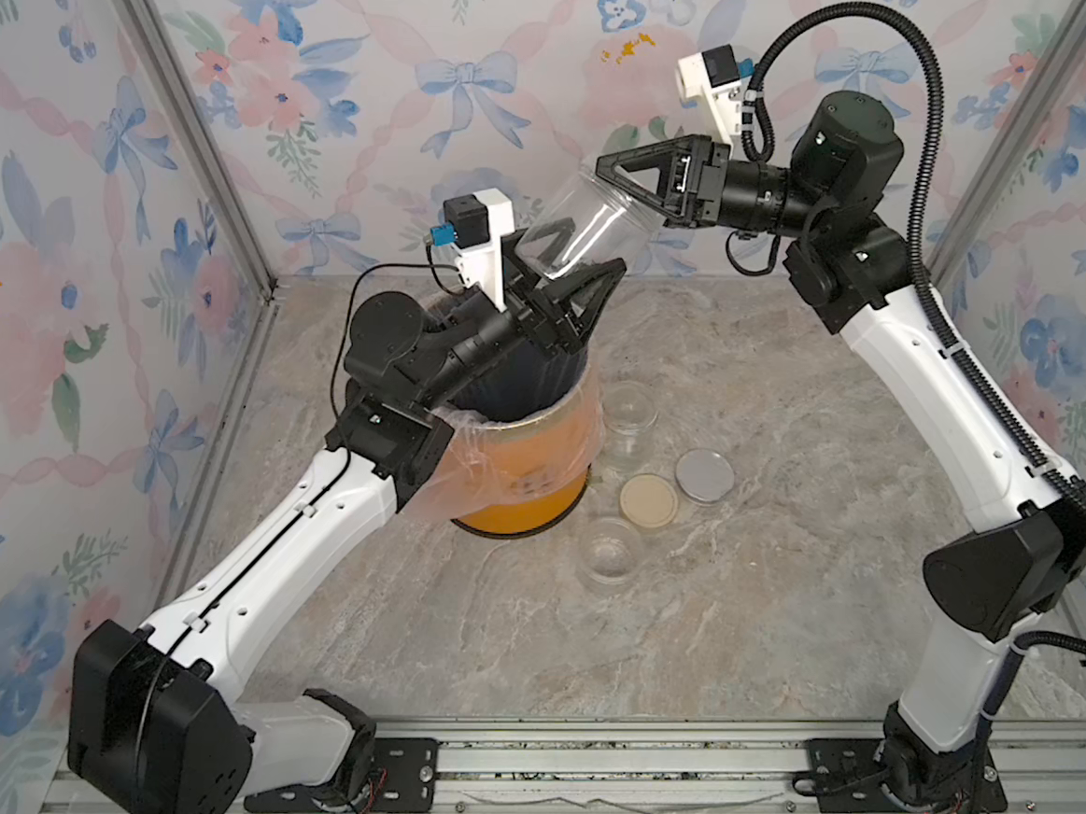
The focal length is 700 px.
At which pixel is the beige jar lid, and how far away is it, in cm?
(646, 500), 95.8 cm
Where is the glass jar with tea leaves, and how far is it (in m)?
(628, 408), 0.937 m
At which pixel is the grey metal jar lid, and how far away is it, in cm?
(700, 475), 99.2 cm
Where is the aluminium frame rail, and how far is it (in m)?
(500, 797), 0.750 m
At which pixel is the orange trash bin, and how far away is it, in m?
(534, 477), 0.822 m
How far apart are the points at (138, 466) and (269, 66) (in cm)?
56.6
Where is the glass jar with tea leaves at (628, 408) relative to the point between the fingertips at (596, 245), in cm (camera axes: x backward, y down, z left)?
-32.7, 16.8, -6.2
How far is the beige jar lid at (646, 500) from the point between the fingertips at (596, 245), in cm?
46.5
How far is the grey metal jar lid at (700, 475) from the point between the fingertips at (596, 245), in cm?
49.6
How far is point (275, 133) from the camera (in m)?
1.046
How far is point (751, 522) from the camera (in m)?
0.955
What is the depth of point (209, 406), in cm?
109.9
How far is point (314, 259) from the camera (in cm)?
124.0
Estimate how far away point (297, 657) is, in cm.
83.8
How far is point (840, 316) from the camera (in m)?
0.553
